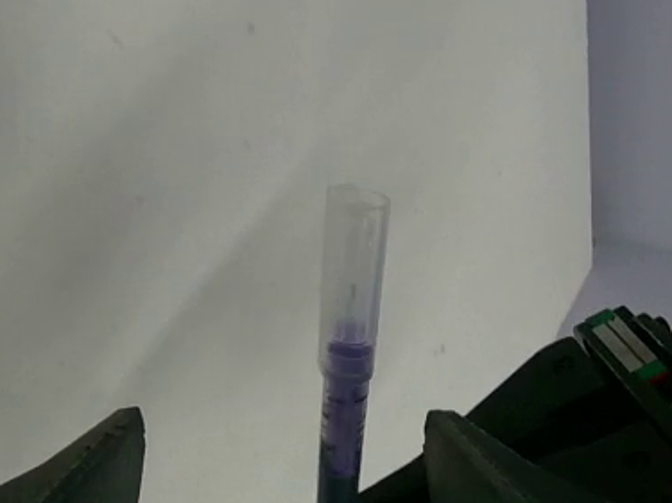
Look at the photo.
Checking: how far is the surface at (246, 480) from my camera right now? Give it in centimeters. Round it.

approx. 37 centimeters

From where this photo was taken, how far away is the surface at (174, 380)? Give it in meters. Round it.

approx. 0.30 meters

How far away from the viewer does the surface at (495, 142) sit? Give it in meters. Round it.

approx. 0.53 meters

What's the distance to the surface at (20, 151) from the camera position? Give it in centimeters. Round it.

approx. 22 centimeters

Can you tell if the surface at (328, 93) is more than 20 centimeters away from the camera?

yes

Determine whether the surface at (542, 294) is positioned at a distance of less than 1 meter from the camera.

yes

